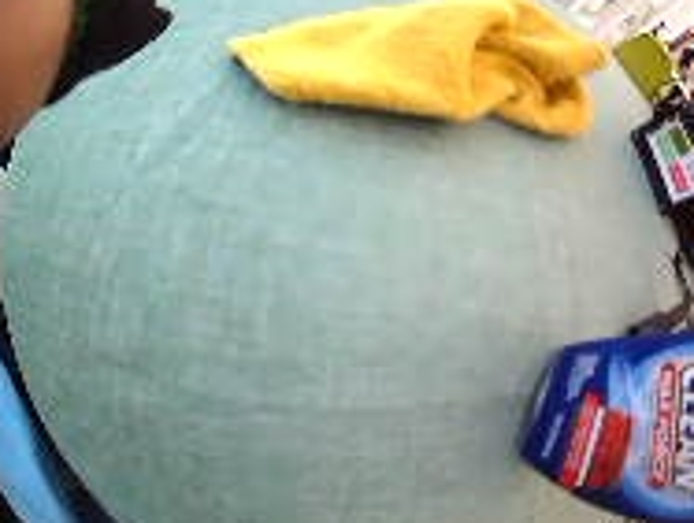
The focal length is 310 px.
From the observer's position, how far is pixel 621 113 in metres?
0.275

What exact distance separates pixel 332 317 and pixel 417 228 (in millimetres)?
67

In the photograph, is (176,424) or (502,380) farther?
(502,380)

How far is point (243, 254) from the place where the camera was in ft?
0.464

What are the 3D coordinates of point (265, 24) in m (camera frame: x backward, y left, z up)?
(-0.180, 0.067, 0.179)

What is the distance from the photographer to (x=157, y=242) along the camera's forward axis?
0.133m

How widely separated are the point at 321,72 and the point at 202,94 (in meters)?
0.077

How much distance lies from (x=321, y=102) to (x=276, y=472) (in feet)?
0.673

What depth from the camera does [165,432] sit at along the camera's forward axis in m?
0.112

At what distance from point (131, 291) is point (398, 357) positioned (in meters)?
0.134

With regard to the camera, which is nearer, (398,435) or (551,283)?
(398,435)

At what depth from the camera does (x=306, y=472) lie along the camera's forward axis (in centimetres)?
12.1

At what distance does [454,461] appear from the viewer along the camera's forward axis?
0.135 meters

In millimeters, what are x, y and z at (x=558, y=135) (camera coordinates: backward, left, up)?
(-216, -193, 111)

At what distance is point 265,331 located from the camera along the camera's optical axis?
0.135m

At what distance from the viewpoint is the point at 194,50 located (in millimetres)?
164

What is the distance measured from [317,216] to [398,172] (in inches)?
2.22

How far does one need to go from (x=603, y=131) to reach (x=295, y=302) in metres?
0.367

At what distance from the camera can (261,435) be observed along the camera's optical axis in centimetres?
12.2

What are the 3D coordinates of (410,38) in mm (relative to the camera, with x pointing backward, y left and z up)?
(-160, -40, 145)

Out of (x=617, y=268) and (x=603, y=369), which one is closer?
(x=603, y=369)
